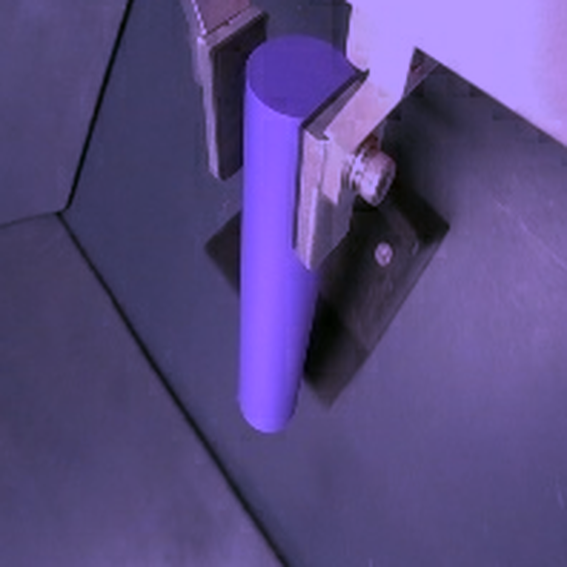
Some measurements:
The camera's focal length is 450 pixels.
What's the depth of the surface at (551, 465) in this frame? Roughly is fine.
Around 10 inches

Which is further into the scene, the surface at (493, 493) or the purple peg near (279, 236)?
The surface at (493, 493)

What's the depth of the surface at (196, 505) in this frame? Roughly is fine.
Around 14 inches

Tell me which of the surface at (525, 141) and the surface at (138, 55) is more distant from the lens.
The surface at (138, 55)

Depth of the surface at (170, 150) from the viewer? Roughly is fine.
Around 15 inches

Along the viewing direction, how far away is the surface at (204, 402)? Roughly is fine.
Around 15 inches

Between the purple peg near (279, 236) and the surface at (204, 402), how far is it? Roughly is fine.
Around 10 inches

